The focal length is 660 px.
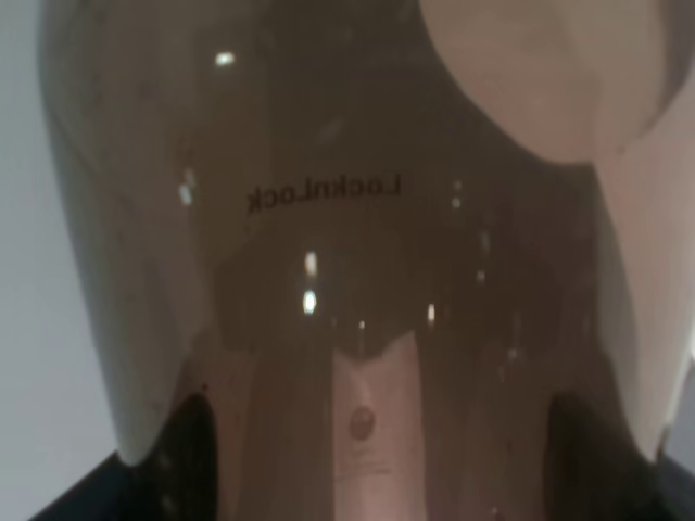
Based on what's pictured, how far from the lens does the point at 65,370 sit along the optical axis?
29.3cm

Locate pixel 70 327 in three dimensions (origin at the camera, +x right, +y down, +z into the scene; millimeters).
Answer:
(-121, 31, 291)

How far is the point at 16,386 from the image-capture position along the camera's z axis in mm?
296

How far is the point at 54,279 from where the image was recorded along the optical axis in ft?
0.953

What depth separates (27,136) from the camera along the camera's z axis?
11.31 inches

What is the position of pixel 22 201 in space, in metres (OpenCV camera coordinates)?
(-0.140, -0.024, 0.289)

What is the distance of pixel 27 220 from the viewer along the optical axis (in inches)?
11.40

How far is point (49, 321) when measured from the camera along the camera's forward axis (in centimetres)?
29.2

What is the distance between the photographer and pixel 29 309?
293mm

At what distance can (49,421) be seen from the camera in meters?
0.296

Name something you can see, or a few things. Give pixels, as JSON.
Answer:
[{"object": "smoky brown bottle", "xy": [327, 217]}]
